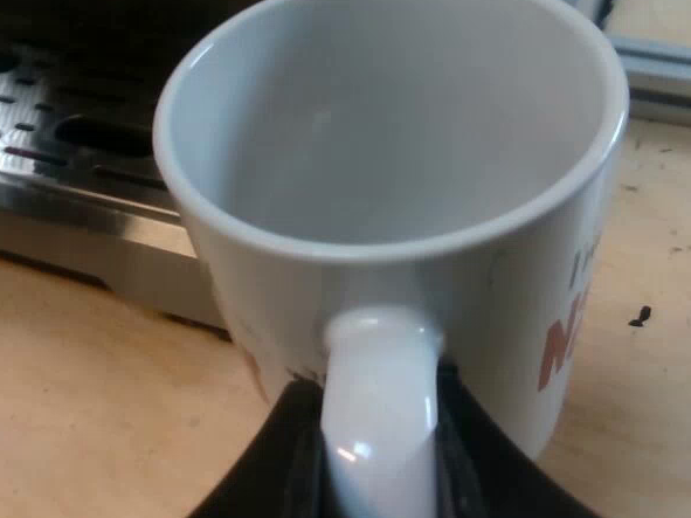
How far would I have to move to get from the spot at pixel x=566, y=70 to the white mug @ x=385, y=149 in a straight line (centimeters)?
~5.0 cm
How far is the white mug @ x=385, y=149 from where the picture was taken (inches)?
It's 6.8 in away.
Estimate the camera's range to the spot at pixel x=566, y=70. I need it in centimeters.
Close to 13.5 cm.
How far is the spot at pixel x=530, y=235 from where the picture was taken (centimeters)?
Its depth is about 10.7 cm.
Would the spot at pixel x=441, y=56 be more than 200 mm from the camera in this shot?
No.
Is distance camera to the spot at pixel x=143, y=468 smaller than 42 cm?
Yes.
